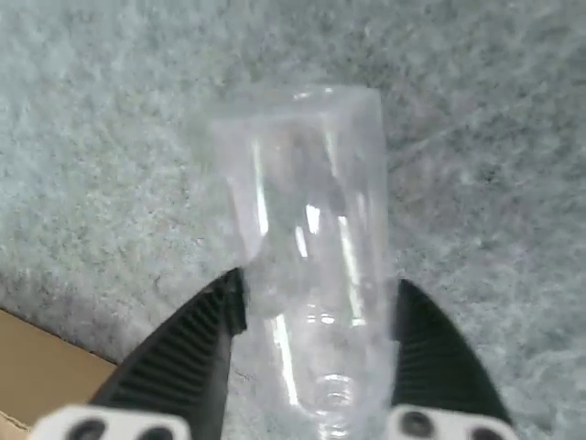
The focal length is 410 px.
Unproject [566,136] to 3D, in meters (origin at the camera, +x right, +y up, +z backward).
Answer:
(0.078, 0.025, -0.121)

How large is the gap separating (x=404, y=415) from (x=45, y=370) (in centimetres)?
19.1

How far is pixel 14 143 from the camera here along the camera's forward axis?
208 millimetres

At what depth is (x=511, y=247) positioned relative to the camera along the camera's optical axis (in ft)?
0.435

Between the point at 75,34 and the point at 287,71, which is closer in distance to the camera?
the point at 287,71

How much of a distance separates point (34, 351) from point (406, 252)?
0.193 metres

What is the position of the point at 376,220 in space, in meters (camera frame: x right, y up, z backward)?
(0.026, 0.000, -0.143)

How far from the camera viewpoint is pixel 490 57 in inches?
4.91

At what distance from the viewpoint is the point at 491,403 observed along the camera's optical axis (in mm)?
81

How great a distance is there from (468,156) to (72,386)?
197mm

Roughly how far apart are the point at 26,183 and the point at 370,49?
182mm

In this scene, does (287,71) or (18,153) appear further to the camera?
(18,153)

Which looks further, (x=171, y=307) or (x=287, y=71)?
(x=171, y=307)

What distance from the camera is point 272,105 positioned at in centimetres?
15.2

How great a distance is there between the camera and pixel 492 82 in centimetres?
12.6

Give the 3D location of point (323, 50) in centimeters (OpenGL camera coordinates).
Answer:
(0.8, 5.8, -14.2)

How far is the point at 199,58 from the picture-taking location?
16.0 cm

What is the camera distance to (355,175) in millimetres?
141

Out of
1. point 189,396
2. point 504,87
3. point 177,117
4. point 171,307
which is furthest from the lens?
point 171,307

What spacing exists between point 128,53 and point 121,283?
10.4 cm

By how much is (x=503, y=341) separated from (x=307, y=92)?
109mm

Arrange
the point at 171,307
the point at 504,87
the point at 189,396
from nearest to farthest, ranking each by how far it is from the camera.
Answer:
the point at 189,396 < the point at 504,87 < the point at 171,307

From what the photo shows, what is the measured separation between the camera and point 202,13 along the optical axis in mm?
156
